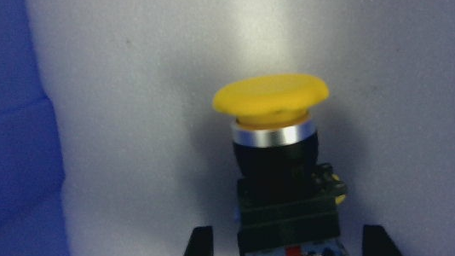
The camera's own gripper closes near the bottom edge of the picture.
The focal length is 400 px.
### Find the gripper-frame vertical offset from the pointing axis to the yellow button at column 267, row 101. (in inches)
Move 2.4 inches up.

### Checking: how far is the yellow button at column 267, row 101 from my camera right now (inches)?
Roughly 5.4 inches.

